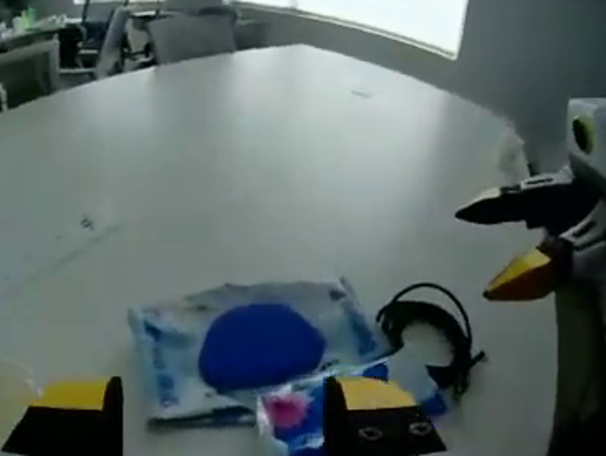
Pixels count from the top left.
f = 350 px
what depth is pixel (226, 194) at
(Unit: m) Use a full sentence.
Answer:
The estimated depth of pixel (226, 194) from the camera is 0.469 m.
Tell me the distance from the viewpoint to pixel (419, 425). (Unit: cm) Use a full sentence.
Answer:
Looking through the camera, pixel (419, 425) is about 8.0 cm away.
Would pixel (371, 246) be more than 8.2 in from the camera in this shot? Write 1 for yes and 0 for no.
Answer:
1
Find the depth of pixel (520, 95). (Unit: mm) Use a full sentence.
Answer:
Pixel (520, 95) sits 1679 mm from the camera.
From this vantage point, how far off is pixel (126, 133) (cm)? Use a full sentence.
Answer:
Pixel (126, 133) has a depth from the camera of 57.2 cm.
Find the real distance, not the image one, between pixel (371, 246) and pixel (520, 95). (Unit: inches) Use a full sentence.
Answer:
The distance from pixel (371, 246) to pixel (520, 95) is 75.4 in.
